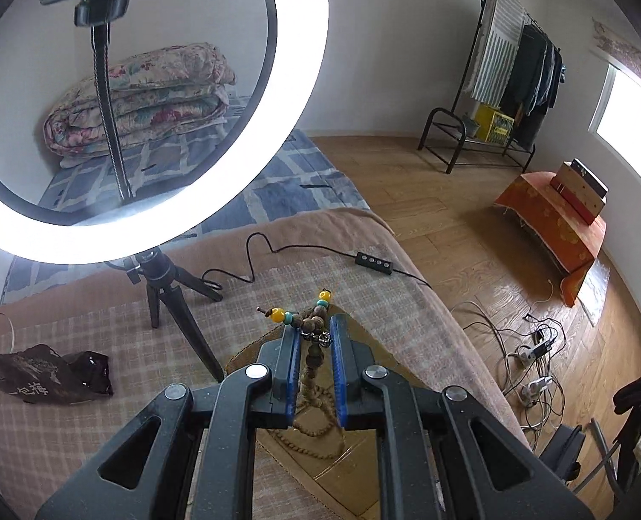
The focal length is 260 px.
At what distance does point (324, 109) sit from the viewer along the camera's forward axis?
57.12 inches

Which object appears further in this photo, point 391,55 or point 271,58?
point 391,55

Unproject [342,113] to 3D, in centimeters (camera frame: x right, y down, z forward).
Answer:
(14.5, -95.4, 151.8)

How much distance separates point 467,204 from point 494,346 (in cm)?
88.5

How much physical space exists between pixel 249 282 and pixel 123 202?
0.28 meters

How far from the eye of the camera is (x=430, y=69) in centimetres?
141.3

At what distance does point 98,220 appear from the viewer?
5.00 inches

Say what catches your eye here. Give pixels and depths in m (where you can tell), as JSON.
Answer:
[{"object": "long brown bead necklace", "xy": [313, 361]}, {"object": "small tripod", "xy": [173, 301], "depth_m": 0.230}, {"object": "lit ring light", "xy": [151, 224]}]

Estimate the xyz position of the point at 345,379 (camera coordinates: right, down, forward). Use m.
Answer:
(0.008, 0.040, 0.081)

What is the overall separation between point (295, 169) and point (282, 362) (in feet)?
2.17

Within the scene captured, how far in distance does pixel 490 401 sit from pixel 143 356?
530 millimetres

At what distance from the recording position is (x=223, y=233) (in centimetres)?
47.2

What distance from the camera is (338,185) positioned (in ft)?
2.12

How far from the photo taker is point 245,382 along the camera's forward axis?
2.94 inches

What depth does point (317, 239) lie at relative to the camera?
488mm

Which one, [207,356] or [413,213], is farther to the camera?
[413,213]

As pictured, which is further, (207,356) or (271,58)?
(207,356)

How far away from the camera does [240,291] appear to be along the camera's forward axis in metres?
0.39
